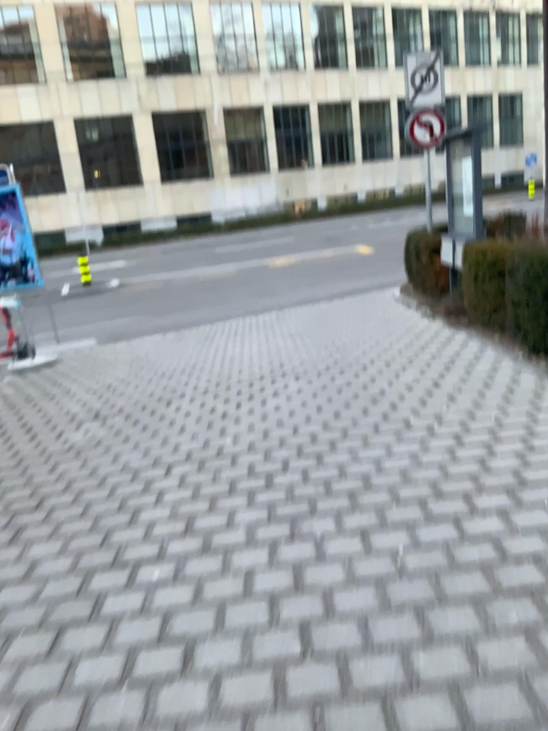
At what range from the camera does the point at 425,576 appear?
252 cm

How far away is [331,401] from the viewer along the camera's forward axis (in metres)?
4.92

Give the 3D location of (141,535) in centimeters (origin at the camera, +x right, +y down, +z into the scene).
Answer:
(-64, 82, 320)

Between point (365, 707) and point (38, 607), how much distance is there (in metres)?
1.45

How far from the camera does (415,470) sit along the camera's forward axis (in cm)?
352

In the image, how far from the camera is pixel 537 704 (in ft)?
6.07

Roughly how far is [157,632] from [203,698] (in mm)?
435

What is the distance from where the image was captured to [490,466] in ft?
11.3

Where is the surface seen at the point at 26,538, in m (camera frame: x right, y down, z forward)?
(-1.25, 0.88, 3.37)

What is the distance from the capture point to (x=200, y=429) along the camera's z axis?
4.73 meters

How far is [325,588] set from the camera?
2.53m

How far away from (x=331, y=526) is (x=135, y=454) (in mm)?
1853

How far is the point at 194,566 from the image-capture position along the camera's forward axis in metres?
2.82

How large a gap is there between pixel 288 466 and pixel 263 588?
4.11 feet

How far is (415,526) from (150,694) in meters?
1.35

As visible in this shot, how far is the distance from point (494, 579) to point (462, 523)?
45 cm

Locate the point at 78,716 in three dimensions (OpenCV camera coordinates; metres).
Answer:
(-0.59, 1.06, 2.01)

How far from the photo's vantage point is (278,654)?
2.18 metres
